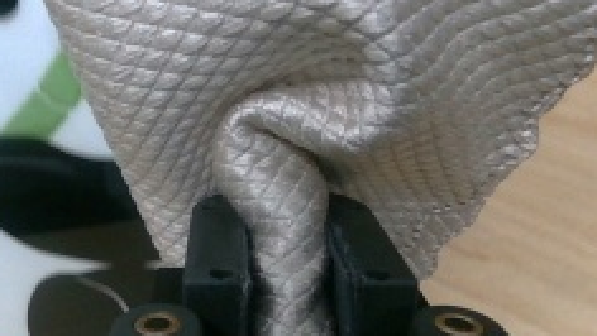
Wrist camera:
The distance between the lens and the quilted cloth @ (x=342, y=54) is 87 mm.
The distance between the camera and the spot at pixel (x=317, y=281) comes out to 88 mm.
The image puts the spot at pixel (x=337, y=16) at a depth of 83 mm.
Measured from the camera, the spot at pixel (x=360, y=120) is 90 mm away.
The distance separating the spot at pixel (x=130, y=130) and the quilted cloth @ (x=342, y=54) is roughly 35 mm.
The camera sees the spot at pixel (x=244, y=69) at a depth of 87 mm.
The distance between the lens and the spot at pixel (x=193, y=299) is 73 mm.
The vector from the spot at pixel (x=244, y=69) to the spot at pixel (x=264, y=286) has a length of 34 mm.
